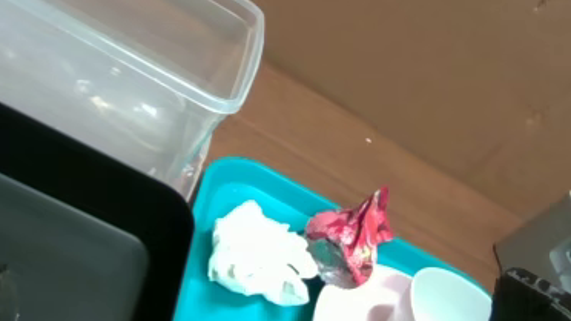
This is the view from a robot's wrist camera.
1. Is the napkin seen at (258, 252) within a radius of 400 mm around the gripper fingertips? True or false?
true
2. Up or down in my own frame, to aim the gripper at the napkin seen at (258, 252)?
down
